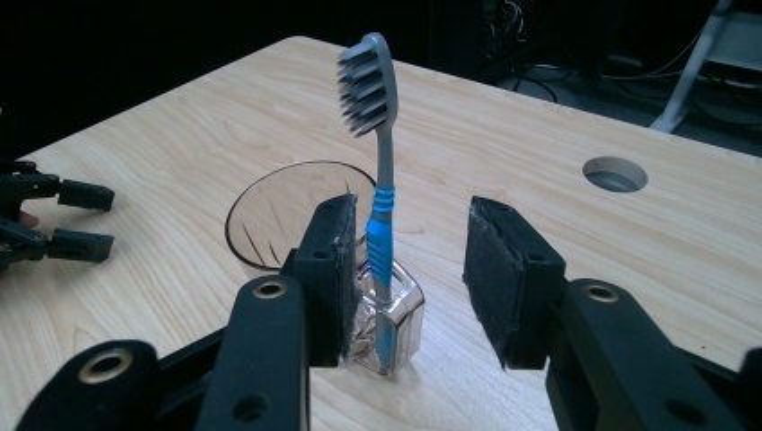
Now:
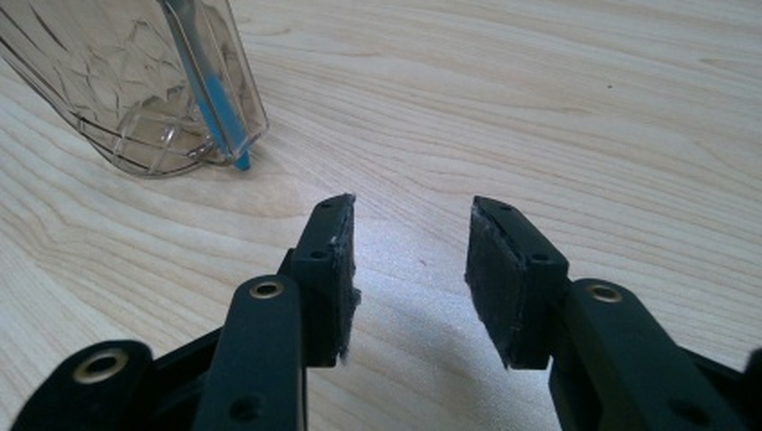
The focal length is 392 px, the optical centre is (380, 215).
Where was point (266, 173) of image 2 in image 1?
[407, 379]
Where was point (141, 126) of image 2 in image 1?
hidden
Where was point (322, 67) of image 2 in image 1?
[450, 276]
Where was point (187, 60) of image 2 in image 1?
[391, 340]
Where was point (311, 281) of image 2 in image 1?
on the gripper
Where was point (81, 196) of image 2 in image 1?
hidden
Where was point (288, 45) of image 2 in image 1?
[422, 247]
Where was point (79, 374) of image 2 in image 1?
on the gripper
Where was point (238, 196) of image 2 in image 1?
[385, 397]
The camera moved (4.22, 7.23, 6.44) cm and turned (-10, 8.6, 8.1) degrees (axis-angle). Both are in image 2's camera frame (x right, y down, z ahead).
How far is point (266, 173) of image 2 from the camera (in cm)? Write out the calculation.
Match in image 1: (407, 379)
Lens distortion: small
With the camera's turn undone = (407, 379) rotated by (10, -8.6, -8.1) degrees = (365, 302)
Shift in y = 302 - 173 = 129 px
Pixels from centre = 302 - 215 = 87 px
Depth = (focal length * move down - pixels from centre * move ahead) / shift = (392 * 7.23 - 87 * 6.44) / 129 = (2834.16 - 560.28) / 129 = 2273.88 / 129 = 17.6 cm
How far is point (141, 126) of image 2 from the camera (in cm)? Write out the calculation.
Match in image 1: hidden, so can't triangulate
Estimated depth ~ 15.2 cm
